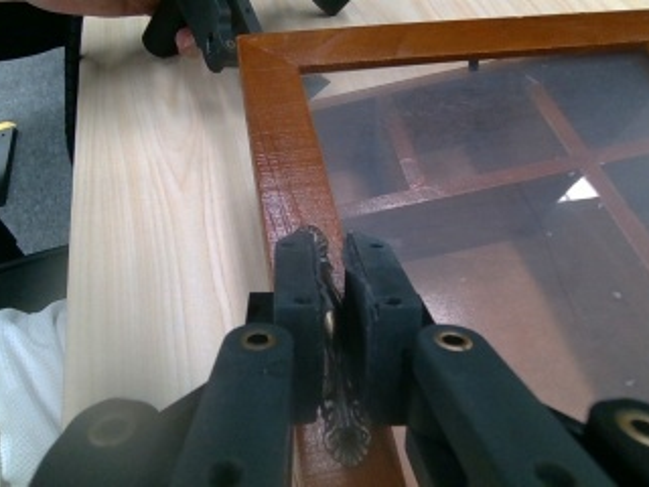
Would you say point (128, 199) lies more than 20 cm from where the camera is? Yes.
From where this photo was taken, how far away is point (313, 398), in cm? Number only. 8.2
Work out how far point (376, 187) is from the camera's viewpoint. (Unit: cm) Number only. 18.0
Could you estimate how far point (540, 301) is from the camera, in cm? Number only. 16.5
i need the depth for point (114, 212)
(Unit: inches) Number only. 10.0
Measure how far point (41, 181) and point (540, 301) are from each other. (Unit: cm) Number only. 131.3
